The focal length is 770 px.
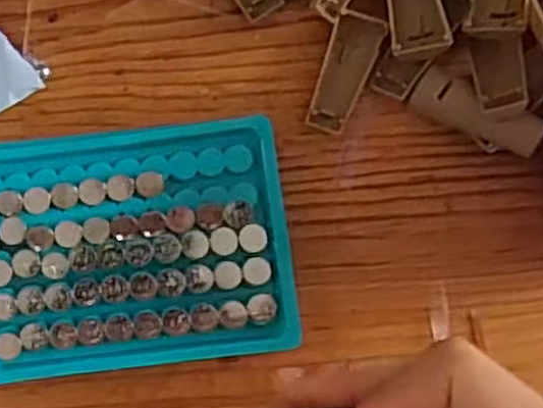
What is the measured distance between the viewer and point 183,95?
338 mm

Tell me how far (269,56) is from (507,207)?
11.8cm

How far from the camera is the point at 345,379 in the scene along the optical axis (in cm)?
23.2

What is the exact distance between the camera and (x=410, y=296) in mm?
351

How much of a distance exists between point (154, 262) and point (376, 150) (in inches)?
4.22

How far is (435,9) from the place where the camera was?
343 millimetres

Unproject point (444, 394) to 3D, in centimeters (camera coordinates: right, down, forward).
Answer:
(4.1, 4.9, 21.5)

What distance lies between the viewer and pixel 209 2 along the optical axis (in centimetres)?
34.1

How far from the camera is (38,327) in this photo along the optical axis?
0.30 metres

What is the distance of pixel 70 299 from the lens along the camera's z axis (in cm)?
30.4

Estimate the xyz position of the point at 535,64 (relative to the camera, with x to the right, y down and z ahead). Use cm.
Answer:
(9.7, -5.4, 34.5)

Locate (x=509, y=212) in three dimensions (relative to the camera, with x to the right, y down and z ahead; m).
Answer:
(0.093, 0.004, 0.364)

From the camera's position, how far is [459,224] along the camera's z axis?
357 millimetres

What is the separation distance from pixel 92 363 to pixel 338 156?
137 mm

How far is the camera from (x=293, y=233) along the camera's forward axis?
0.34m
